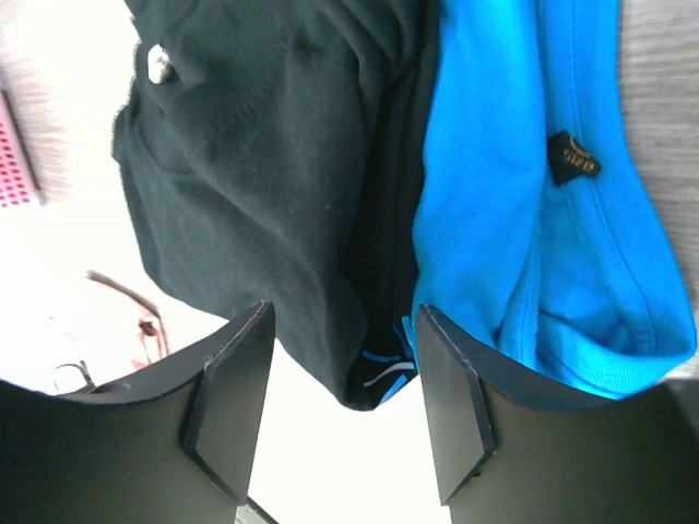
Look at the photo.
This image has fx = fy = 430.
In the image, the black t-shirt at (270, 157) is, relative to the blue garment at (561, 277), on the left.
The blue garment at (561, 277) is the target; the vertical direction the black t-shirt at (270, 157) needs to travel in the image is down.
